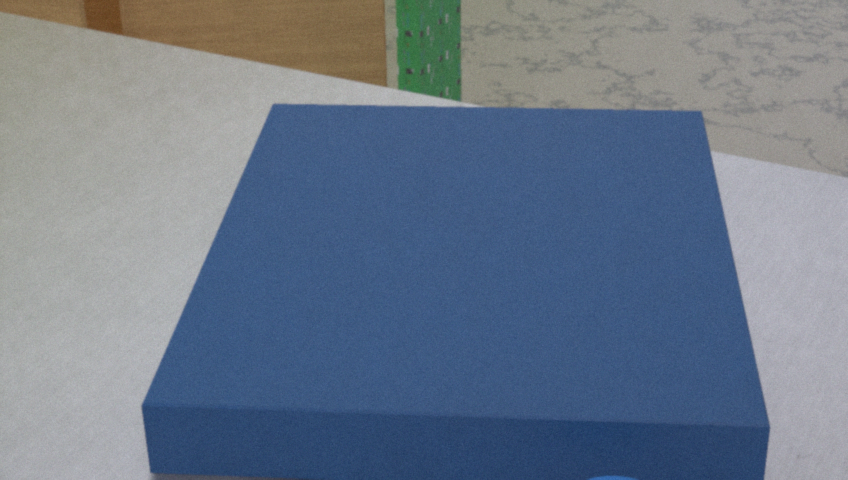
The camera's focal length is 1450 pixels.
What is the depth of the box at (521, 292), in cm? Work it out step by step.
Actual span ≈ 20.0 cm
Opposite edges: (191, 292), (740, 292)
Span in the image = 740 − 191 = 549 px
Distance from the camera = focal length × actual span ÷ span in the image = 1450 × 20.0 ÷ 549 = 52.8 cm
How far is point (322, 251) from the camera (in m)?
0.56
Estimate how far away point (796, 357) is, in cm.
53.7
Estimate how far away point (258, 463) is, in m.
0.48
